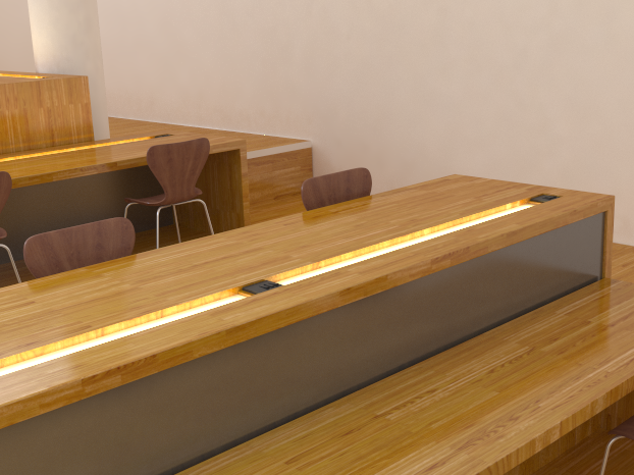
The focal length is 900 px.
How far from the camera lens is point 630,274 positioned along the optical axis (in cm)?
445

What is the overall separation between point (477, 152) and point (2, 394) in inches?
164

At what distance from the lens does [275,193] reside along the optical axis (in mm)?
6463

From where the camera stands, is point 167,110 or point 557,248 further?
point 167,110

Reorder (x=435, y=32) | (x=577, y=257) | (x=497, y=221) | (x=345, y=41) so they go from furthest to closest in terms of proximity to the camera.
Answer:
(x=345, y=41), (x=435, y=32), (x=577, y=257), (x=497, y=221)

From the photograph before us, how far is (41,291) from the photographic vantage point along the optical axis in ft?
8.28

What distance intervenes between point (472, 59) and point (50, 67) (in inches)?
104

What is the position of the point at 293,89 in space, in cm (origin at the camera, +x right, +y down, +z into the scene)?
(-18, -109, 667)

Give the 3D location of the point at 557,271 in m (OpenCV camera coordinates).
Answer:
(0.86, 0.12, 3.24)

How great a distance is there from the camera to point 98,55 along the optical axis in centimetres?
584

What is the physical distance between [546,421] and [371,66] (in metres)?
4.09

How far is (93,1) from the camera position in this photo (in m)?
5.76

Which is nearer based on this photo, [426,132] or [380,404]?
[380,404]

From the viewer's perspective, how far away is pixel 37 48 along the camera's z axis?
18.8ft

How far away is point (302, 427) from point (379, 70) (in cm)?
405

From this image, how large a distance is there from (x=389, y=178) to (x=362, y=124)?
428 millimetres

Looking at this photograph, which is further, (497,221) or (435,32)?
(435,32)

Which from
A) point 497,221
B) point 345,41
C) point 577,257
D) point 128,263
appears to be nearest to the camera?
point 128,263

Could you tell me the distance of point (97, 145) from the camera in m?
5.24

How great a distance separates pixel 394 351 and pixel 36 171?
8.07ft

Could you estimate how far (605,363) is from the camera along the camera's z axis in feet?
8.75

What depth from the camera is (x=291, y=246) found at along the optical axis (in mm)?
2888

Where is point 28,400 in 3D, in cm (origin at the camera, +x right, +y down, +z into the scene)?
(-59, 33, 183)
